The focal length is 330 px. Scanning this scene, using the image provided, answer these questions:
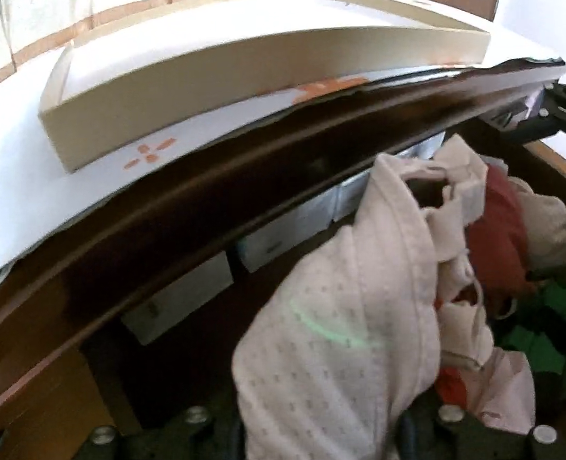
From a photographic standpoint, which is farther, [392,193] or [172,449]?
[392,193]

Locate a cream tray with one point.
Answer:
(238, 84)

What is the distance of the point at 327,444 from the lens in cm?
6.8

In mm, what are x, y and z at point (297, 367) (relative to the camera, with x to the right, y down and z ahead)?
(3, 33, 73)

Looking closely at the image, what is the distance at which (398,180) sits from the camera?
8.6 centimetres

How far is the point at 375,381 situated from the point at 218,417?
0.044 meters

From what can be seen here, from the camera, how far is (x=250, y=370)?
7.9 cm

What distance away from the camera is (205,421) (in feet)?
0.243

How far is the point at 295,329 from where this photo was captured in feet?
0.249

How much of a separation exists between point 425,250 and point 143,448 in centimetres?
9.1

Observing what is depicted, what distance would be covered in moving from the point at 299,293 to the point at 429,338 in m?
0.036

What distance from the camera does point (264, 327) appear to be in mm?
83

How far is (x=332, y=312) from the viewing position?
0.074m

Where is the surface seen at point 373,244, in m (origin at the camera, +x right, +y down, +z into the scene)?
(0.022, 0.003, 0.078)

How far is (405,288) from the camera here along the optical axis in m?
0.072

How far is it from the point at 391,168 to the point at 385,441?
0.258 ft
